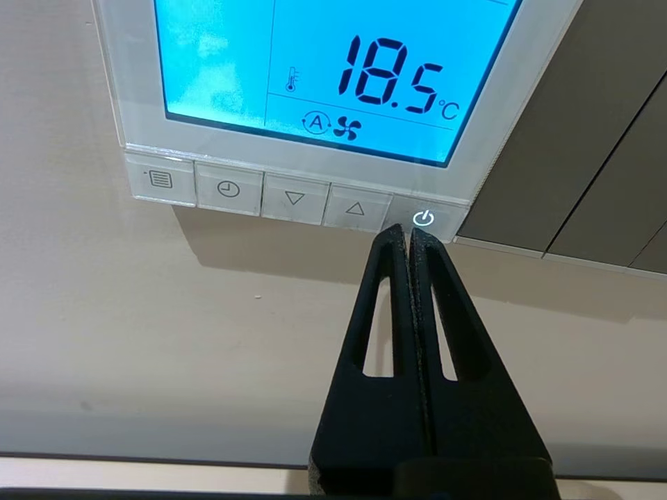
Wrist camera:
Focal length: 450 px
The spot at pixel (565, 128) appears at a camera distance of 10.1 cm.
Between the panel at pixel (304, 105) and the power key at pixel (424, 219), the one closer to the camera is the panel.
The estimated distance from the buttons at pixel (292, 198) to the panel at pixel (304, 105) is 2.6 cm.
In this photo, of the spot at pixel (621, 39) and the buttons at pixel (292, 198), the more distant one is the buttons at pixel (292, 198).
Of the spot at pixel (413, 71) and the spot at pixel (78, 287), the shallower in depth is the spot at pixel (413, 71).
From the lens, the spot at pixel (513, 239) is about 12.5 cm away.
